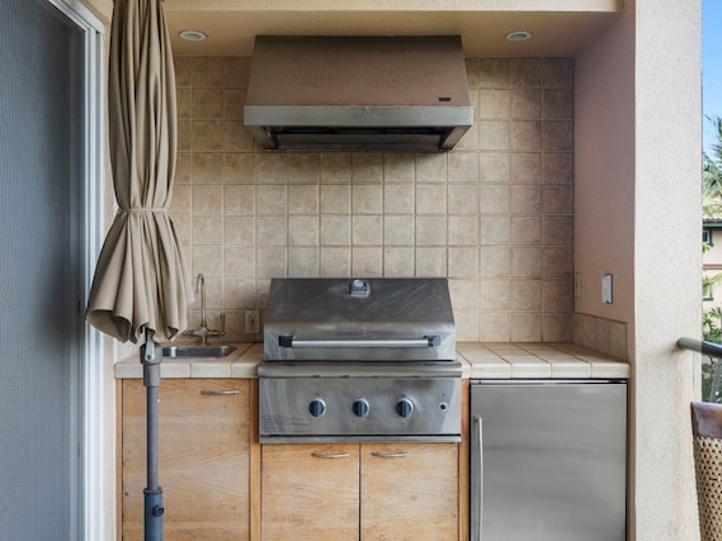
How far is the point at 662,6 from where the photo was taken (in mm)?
2048

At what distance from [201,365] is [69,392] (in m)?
0.45

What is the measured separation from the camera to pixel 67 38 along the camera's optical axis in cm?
189

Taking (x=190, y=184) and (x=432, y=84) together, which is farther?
(x=190, y=184)

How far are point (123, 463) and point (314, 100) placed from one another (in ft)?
5.15

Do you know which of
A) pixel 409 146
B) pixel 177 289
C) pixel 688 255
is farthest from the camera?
pixel 409 146

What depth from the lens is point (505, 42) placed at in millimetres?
2417

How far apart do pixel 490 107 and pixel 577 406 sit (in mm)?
1432

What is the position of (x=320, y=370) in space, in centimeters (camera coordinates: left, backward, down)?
(15, -201, 38)

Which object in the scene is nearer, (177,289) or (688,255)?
(177,289)

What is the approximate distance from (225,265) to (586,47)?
1971 millimetres

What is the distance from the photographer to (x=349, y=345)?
206 centimetres

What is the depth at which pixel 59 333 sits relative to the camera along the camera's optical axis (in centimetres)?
179

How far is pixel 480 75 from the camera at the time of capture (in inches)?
102

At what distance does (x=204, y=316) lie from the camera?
2.56 meters

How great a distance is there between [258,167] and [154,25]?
89 cm

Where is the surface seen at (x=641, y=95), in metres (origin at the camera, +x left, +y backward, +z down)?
(-1.08, -2.06, -0.67)

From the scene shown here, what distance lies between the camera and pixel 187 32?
2.27 m

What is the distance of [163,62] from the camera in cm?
178

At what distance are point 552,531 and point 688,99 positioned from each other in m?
1.73

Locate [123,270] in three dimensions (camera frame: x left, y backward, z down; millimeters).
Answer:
(742, -1661, 0)

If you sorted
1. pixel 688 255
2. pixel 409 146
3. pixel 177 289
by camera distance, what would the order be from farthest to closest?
pixel 409 146
pixel 688 255
pixel 177 289

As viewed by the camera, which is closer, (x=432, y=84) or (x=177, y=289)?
(x=177, y=289)
